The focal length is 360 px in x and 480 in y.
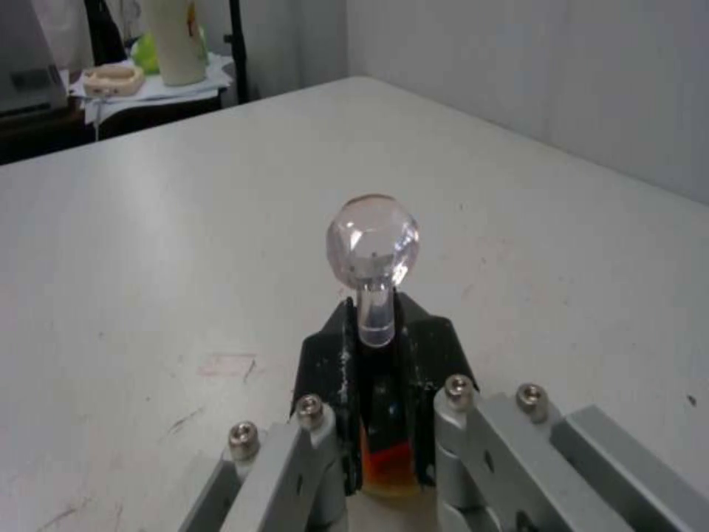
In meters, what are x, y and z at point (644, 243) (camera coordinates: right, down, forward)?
(0.191, -0.013, 0.233)

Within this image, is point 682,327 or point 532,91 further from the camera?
point 532,91

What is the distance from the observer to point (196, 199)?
29.0 cm

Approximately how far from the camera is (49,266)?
9.25 inches

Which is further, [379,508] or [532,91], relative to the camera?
[532,91]

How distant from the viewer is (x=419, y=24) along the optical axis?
17.00 inches

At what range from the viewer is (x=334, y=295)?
210mm

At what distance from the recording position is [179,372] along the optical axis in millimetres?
173

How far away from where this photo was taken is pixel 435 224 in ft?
0.84

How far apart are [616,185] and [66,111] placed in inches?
34.04

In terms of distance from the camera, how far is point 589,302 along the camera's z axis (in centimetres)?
19.8

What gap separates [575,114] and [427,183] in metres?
0.14

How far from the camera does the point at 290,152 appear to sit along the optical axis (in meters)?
0.35

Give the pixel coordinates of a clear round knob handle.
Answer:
(374, 243)

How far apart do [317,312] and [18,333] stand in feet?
0.54

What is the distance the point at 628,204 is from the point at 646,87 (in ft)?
0.22

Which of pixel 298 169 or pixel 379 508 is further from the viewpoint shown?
pixel 298 169

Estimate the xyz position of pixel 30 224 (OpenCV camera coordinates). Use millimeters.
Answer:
(-255, -26, 278)
